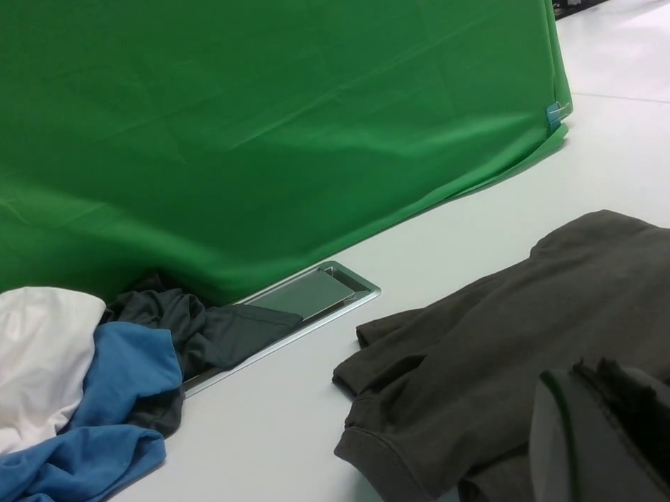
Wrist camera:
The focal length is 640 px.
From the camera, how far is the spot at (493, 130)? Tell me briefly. 32.9 in from the camera.
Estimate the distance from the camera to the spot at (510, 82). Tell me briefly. Somewhere near 32.8 in.
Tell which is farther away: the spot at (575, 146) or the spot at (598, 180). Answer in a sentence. The spot at (575, 146) is deeper.
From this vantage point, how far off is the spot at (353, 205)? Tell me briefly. 30.3 in.
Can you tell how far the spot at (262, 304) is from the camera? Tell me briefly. Somewhere near 27.6 in.
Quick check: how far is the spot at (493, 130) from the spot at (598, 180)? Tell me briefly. approx 6.0 in
